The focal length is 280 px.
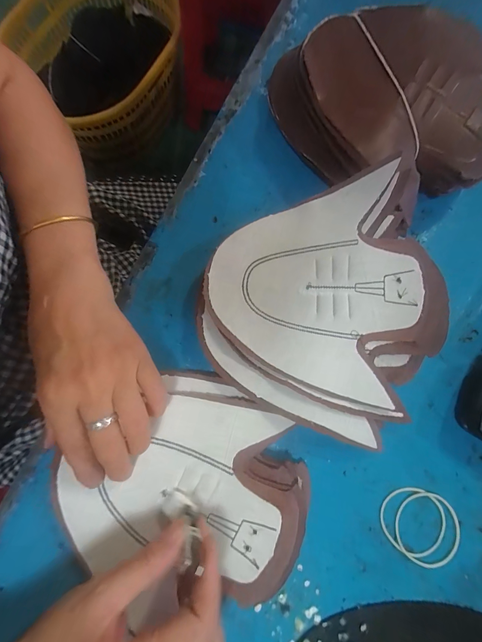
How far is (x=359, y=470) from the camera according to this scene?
23.6 centimetres

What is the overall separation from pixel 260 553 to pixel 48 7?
156.4 centimetres

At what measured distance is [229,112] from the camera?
291 millimetres

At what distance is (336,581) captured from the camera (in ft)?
0.724

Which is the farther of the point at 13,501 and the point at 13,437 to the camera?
the point at 13,437

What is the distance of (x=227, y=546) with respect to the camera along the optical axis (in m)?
0.209

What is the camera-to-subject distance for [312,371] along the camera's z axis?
217mm

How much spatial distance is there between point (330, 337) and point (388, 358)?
0.173 feet

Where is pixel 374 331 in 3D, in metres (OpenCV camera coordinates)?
(0.107, 0.008, 0.229)

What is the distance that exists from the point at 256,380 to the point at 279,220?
0.452ft

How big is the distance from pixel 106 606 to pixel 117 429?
0.090 meters

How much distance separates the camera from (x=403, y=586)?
22.2cm

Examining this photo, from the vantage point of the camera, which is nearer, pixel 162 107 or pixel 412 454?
pixel 412 454

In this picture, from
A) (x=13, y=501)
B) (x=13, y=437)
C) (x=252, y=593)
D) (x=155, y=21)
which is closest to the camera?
(x=252, y=593)

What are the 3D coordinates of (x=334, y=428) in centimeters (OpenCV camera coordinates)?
(7.2, 8.3, 21.8)

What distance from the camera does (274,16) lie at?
31.8 cm

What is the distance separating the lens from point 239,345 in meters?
0.223

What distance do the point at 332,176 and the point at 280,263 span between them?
95mm

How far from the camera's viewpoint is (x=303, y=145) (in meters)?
0.264

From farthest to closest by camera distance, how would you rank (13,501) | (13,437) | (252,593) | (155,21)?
(155,21)
(13,437)
(13,501)
(252,593)

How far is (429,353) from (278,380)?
122mm

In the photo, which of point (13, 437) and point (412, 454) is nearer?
point (412, 454)

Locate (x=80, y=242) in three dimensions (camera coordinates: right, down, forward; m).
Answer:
(-0.124, -0.060, 0.219)
